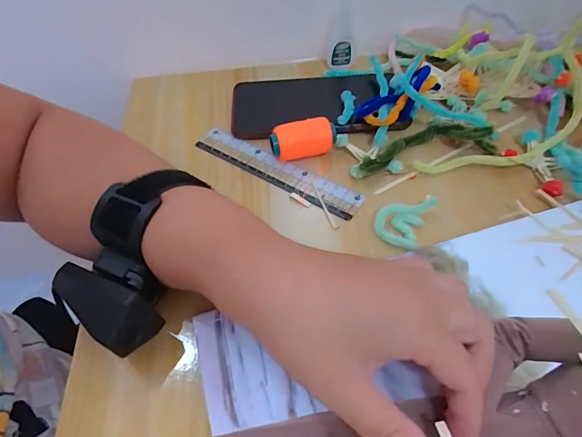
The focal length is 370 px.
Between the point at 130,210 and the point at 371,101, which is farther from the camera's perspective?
the point at 371,101

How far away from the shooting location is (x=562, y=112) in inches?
13.46

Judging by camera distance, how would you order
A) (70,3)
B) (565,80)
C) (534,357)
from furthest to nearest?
(70,3)
(565,80)
(534,357)

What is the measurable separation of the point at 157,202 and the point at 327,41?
329mm

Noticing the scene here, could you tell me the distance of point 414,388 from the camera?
0.680ft

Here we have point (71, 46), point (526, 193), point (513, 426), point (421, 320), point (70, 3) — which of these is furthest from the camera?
point (71, 46)

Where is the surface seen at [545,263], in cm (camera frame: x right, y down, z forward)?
(17.2, 3.0, 24.9)

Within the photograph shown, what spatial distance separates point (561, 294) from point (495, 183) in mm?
101

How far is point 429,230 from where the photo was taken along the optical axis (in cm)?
27.8

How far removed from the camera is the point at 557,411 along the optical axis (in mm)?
198

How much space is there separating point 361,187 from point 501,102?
17.1cm

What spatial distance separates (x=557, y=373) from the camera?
20.9 cm

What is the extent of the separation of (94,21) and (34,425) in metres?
0.371

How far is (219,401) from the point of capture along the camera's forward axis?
0.205m

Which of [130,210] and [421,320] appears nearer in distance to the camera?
[421,320]

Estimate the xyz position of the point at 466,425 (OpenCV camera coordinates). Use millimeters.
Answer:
(85, 100, 179)

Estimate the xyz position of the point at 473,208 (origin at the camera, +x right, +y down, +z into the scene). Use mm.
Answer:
(143, -8, 291)

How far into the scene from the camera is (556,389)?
0.669 ft

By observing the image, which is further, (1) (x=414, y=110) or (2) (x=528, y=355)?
(1) (x=414, y=110)

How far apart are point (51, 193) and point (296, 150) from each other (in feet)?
0.591

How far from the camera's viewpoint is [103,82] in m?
0.460

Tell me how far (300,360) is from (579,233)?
22.8 cm

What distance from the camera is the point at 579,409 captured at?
198 mm
